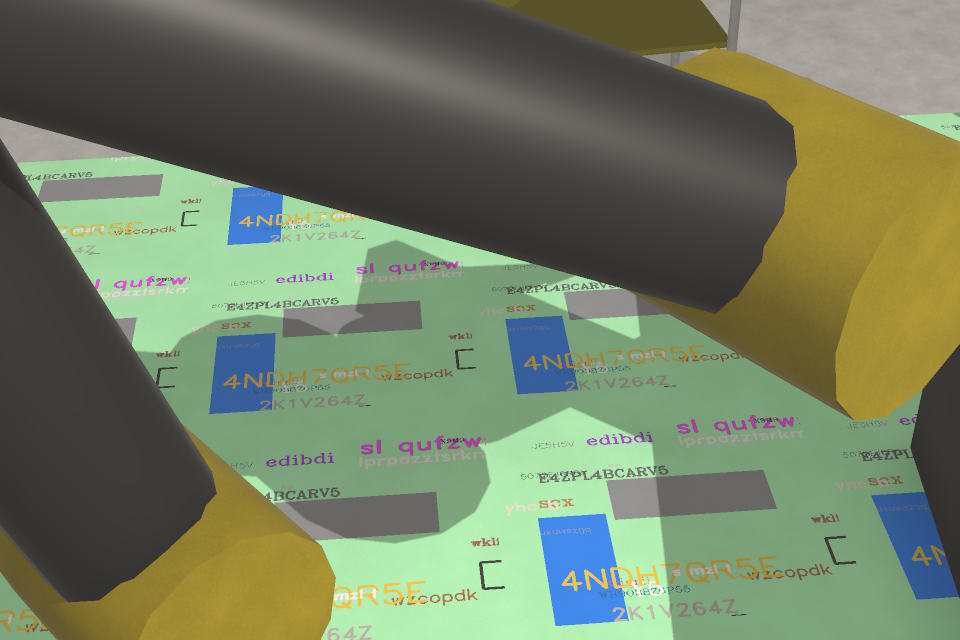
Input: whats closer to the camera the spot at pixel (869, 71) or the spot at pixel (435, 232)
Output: the spot at pixel (435, 232)
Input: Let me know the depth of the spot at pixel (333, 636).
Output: 59.3 cm
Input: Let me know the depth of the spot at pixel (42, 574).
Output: 45.2 cm
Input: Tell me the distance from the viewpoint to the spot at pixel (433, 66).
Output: 34.1 cm
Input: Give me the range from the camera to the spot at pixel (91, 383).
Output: 39.9 cm
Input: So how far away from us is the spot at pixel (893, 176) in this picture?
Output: 37.5 cm
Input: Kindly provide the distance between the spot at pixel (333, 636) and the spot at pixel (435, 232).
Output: 27.4 cm
